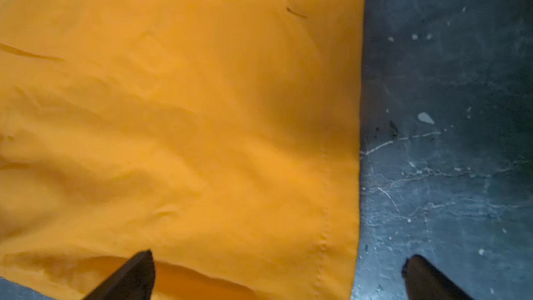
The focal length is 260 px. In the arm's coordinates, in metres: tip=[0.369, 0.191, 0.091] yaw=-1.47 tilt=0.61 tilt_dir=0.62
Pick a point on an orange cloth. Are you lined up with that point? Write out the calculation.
Orange cloth: at (146, 73)
Where the gripper would land if lowered straight down: (315, 208)
Gap right in the picture ≈ -0.128 m
Gap up in the picture ≈ 0.090 m
Picture right, in the arm's axes = (cos(yaw), sin(yaw)) = (cos(-1.47), sin(-1.47)) = (0.101, -0.995)
Picture up, in the arm's axes = (-sin(yaw), cos(yaw)) = (0.995, 0.101)
Move = gap right × picture right + gap up × picture up = -0.128 × (0.101, -0.995) + 0.090 × (0.995, 0.101) = (0.077, 0.136) m
Target = tip + move = (0.369, 0.191) + (0.077, 0.136) = (0.446, 0.327) m
Distance to move = √(0.077² + 0.136²) = 0.156 m
Lined up (within 0.02 m)? 0.156 ≥ 0.02, so no
